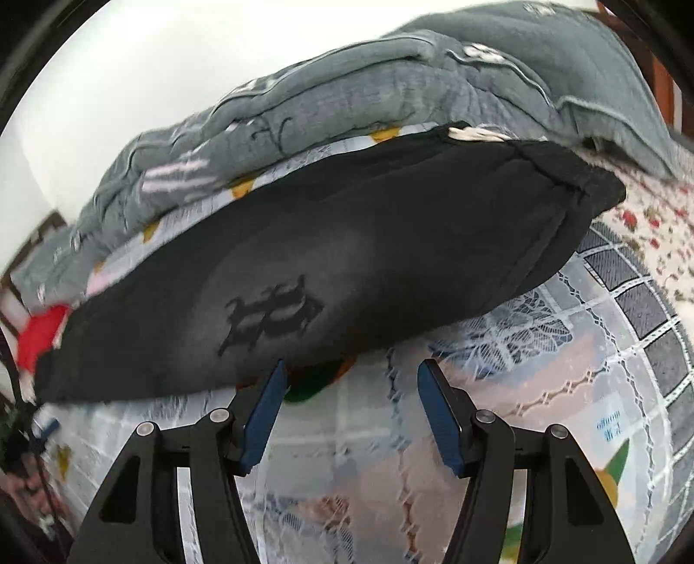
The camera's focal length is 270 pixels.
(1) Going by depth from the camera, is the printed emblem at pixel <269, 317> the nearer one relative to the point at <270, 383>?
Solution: nope
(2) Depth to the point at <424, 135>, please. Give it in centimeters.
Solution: 30.0 centimeters
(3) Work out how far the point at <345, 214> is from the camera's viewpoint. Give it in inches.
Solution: 7.1 inches
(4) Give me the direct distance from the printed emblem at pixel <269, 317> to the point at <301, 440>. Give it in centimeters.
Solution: 7.1 centimeters
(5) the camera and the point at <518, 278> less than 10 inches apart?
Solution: yep
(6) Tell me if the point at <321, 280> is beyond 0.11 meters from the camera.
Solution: yep
